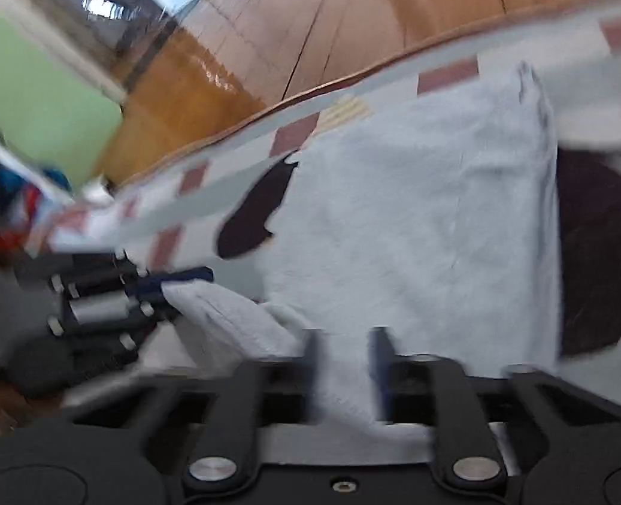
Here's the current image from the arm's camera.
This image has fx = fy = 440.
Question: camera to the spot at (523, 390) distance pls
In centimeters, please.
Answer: The camera is 7.7 cm from the spot at (523, 390).

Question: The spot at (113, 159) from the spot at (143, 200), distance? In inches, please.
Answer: Roughly 16.5 in.

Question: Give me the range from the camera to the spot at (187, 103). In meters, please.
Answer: It's about 0.929 m away.

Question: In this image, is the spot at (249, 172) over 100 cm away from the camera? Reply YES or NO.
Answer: NO

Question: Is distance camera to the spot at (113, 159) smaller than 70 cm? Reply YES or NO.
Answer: NO

